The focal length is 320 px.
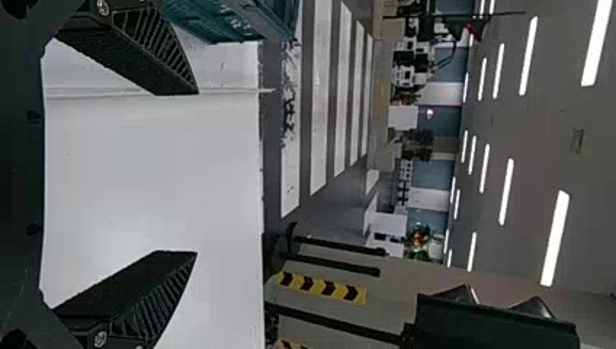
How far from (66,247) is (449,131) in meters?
14.445

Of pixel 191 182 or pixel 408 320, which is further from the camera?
pixel 408 320

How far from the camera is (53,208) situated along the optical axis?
0.343m

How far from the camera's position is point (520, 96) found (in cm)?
564.5

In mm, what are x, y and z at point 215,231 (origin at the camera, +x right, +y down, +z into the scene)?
(-182, 116, 622)

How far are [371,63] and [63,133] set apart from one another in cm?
634.1

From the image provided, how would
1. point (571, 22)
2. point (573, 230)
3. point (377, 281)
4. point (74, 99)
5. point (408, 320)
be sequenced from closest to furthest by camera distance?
point (74, 99) → point (408, 320) → point (377, 281) → point (573, 230) → point (571, 22)

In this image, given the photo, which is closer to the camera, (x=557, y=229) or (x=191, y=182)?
(x=191, y=182)

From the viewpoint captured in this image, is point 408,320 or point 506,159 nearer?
point 408,320

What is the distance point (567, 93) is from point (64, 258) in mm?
4948

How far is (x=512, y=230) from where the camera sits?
5.317 m

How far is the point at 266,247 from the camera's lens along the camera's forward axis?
8.432 feet

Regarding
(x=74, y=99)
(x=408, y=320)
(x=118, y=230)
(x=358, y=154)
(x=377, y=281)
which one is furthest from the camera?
(x=358, y=154)

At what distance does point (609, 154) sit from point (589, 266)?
1049 mm

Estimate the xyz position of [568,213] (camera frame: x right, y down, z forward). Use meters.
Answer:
(2.854, 0.438, 3.418)

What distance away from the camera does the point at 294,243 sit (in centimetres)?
309.2

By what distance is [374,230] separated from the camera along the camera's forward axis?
7.859 m

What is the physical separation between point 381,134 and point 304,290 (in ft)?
17.930

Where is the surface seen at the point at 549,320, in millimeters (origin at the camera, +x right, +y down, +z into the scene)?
(1162, 711, 1501)

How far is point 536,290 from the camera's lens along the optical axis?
261.8 centimetres

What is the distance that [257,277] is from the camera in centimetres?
80.9

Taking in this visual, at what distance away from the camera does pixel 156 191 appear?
0.474 metres

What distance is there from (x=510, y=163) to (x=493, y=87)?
3.201 m
